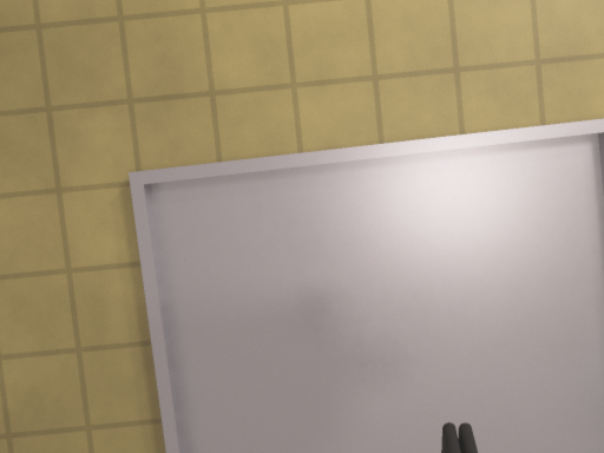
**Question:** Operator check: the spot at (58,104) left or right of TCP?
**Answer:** Left.

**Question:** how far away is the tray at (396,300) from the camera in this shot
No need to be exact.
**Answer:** 34 cm.

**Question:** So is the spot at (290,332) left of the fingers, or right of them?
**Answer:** Left.

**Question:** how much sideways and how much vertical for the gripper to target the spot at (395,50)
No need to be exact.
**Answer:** Left 1 cm, up 11 cm.

